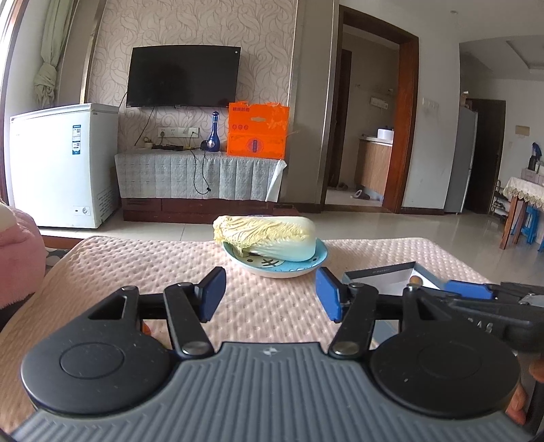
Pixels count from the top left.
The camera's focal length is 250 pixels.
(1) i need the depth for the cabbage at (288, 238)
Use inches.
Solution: 18.1 in
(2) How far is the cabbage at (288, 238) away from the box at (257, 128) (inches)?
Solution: 54.1 in
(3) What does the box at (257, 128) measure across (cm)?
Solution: 39.9 cm
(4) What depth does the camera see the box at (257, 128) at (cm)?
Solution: 167.8 cm
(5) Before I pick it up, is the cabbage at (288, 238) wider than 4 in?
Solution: no
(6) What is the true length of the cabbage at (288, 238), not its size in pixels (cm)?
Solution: 20.0 cm
